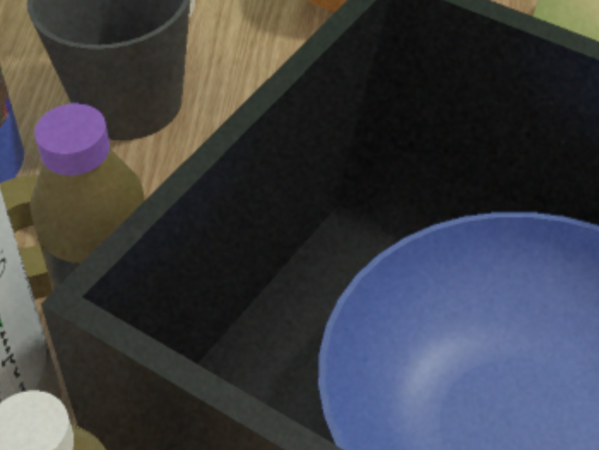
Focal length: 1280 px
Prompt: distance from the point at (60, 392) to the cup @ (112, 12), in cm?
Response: 24.3

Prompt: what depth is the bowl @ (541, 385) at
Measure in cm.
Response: 61.1

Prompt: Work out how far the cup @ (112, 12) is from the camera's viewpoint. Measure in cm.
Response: 75.1

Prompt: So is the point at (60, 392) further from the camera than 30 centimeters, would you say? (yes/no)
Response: yes

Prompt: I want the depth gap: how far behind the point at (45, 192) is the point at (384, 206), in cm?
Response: 14.3

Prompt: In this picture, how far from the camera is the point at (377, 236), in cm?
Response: 68.0

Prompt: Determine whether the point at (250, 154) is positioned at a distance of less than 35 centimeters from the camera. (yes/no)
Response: no

